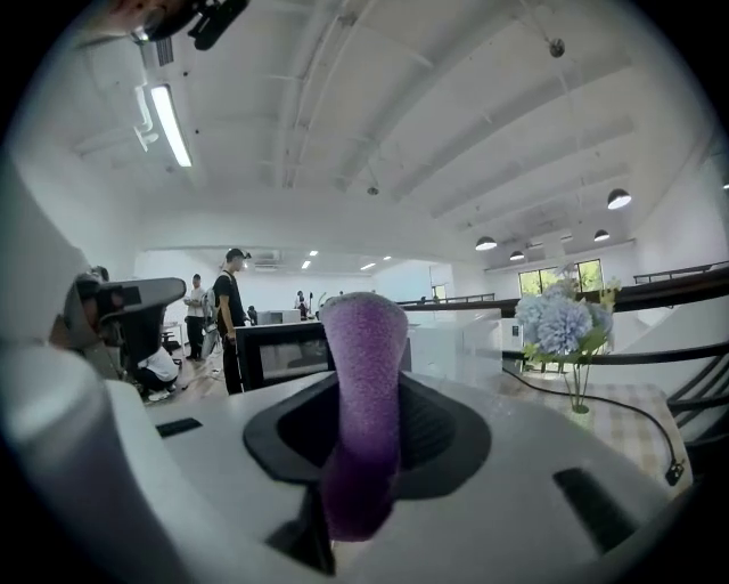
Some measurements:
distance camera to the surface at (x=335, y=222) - 3.45 meters.
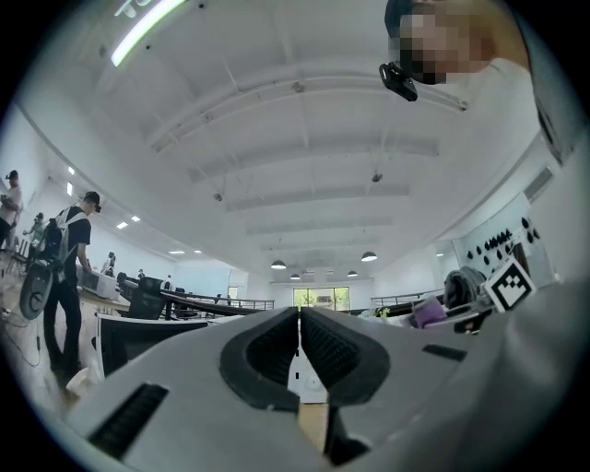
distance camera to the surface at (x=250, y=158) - 2.53 meters.
